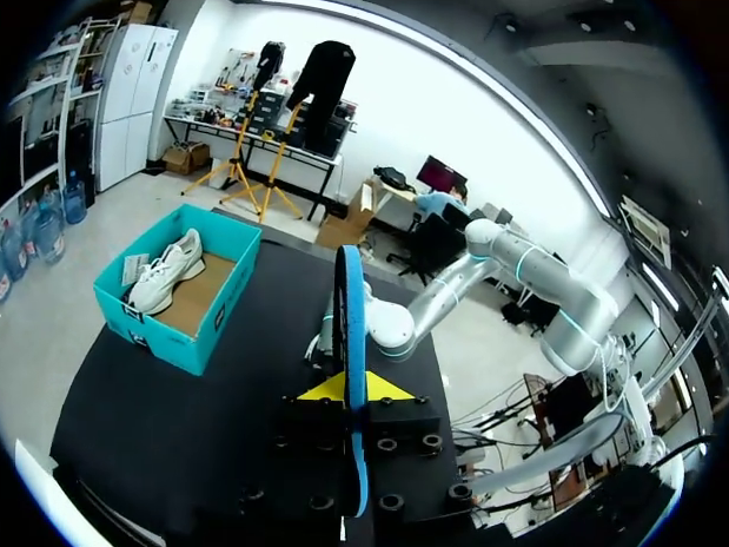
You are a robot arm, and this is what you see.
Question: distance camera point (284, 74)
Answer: It's 214.1 centimeters away.

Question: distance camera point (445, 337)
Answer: It's 227.4 centimeters away.

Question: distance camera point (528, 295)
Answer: It's 330.0 centimeters away.

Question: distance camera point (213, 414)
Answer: It's 37.8 centimeters away.

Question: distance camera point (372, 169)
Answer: It's 292.0 centimeters away.

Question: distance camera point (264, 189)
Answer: It's 287.6 centimeters away.

